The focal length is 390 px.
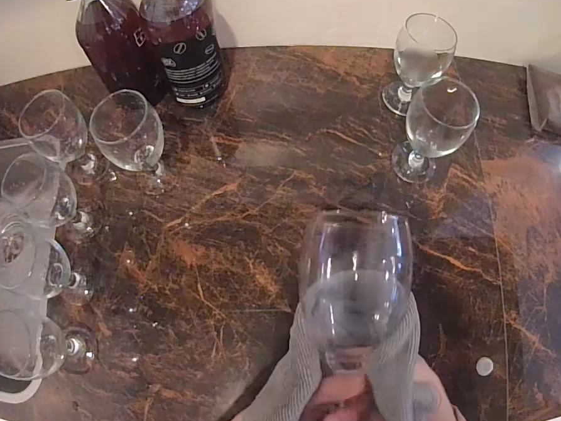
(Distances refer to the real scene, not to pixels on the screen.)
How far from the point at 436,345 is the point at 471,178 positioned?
0.798 ft

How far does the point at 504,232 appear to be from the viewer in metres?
0.485

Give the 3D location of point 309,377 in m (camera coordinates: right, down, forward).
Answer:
(0.019, 0.109, 0.238)

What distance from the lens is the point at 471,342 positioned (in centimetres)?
43.7

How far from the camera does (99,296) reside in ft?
1.531

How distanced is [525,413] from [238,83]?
64.0 centimetres

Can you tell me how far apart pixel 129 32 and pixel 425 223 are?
1.501ft

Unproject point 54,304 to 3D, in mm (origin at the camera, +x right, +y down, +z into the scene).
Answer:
(-316, 126, 464)

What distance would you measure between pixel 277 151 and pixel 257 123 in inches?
2.21

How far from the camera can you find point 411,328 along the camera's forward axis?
23.6cm

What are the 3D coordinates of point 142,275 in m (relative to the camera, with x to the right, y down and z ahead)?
(-0.179, 0.082, 0.477)

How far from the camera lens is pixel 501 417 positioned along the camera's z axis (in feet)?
1.310

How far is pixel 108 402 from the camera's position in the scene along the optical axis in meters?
0.419

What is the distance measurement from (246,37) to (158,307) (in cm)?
43.9

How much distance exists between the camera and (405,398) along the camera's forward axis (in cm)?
21.1

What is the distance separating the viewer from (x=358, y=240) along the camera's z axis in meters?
0.279

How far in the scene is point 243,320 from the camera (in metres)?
0.456

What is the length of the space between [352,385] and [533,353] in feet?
1.215
